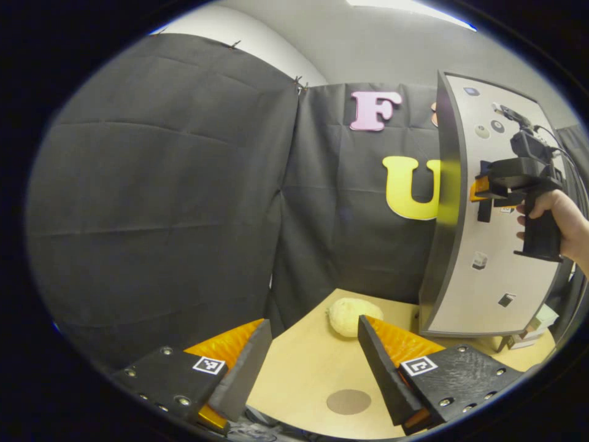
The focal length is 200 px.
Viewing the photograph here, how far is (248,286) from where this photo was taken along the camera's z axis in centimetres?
104.5

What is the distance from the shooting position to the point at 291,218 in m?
1.110

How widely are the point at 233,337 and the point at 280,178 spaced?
1078mm

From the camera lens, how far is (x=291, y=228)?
1111 millimetres

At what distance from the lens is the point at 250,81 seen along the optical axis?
89.8 centimetres

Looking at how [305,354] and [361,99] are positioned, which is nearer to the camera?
[305,354]

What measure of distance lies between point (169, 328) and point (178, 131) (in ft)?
3.556

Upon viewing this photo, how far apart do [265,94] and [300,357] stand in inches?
58.47

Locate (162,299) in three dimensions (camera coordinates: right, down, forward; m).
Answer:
(-0.643, 0.413, 0.714)

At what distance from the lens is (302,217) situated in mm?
1074

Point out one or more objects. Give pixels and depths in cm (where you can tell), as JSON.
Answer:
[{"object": "wooden table", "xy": [304, 368], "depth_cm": 41.9}, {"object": "door", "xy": [478, 288]}, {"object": "round brown coaster", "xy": [348, 401]}]

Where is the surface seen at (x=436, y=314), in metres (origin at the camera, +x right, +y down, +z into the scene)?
(0.370, 0.285, 0.363)

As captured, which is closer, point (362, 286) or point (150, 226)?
point (150, 226)

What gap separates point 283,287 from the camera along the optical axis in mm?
1160

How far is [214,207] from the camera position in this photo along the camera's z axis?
887 mm

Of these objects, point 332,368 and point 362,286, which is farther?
point 362,286

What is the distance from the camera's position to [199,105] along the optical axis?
0.727m

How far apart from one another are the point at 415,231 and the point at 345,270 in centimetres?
42.0
